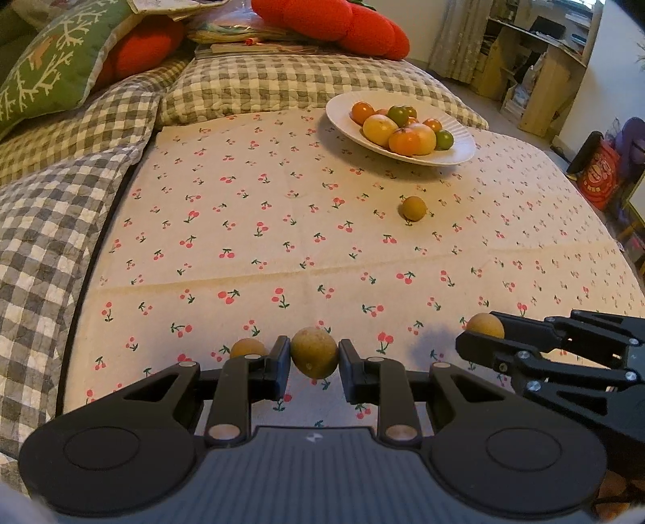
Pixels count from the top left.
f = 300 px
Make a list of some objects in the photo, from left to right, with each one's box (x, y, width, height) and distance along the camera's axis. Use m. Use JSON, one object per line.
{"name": "yellow fruit", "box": [291, 327, 48, 52], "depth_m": 0.138}
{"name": "white plate", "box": [326, 90, 150, 76], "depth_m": 0.370}
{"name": "orange tomato", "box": [351, 102, 24, 24], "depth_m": 0.361}
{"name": "yellow fruit", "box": [362, 114, 36, 33], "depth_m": 0.337}
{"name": "green fruit", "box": [387, 106, 21, 21], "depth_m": 0.348}
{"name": "orange tomato", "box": [388, 128, 32, 28], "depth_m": 0.313}
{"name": "yellow fruit", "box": [401, 196, 26, 26], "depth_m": 0.290}
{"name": "yellow fruit", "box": [406, 123, 31, 33], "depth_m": 0.338}
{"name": "green fruit", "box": [436, 129, 18, 21], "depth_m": 0.345}
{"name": "yellow fruit", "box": [465, 313, 40, 26], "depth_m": 0.157}

